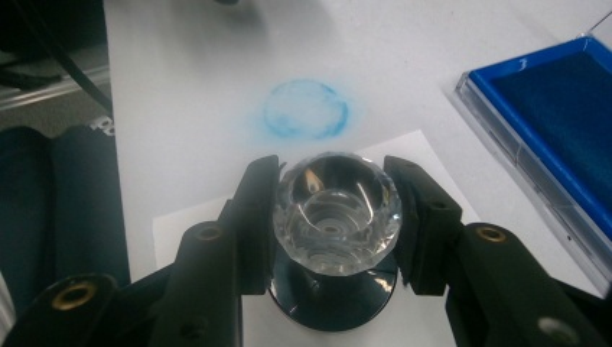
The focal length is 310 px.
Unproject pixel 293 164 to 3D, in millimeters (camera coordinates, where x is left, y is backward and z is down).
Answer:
(6, -163, -5)

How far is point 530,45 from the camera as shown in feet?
0.673

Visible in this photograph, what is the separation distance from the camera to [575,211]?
5.47 inches

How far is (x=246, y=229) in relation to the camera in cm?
7.6

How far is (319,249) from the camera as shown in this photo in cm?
8.2

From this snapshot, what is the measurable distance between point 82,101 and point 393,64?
1.157 m

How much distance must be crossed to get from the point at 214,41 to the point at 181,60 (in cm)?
2.6

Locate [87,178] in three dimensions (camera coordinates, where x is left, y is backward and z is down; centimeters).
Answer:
(13.4, -19.1, 0.3)

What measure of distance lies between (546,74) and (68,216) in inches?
11.00

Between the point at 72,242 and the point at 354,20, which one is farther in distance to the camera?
the point at 354,20

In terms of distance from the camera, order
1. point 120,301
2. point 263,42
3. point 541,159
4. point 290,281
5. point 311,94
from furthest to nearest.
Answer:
point 263,42
point 311,94
point 541,159
point 290,281
point 120,301

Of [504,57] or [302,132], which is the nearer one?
[302,132]

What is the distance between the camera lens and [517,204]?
151 mm

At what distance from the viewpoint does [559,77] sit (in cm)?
17.2

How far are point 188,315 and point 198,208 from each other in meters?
0.107

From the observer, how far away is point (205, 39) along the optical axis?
21.1 centimetres

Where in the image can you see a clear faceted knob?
(335, 213)

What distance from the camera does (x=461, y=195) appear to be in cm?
15.4
